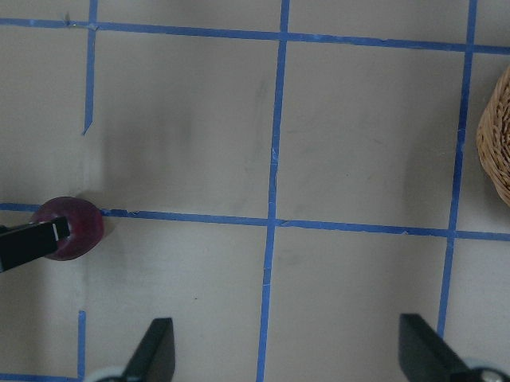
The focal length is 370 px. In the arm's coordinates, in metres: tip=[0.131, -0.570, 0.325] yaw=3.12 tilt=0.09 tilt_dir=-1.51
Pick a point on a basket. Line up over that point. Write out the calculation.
Basket: pixel (492, 133)
Spot straight below the gripper: (269, 230)
Offset right in the picture ≈ 0.244 m
Offset up in the picture ≈ 0.111 m
Picture right, in the arm's axes = (cos(yaw), sin(yaw)) = (cos(3.12), sin(3.12)) = (-1.000, 0.022)
Picture up, in the arm's axes = (-sin(yaw), cos(yaw)) = (-0.022, -1.000)
Move = offset right · picture right + offset up · picture up = 0.244 · (-1.000, 0.022) + 0.111 · (-0.022, -1.000) = (-0.246, -0.106) m
New position = tip + move = (0.131, -0.570) + (-0.246, -0.106) = (-0.115, -0.676) m
Length of the move = √((-0.246)² + (-0.106)²) = 0.268 m
Lined up already (within 0.02 m)? 0.268 ≥ 0.02, so no
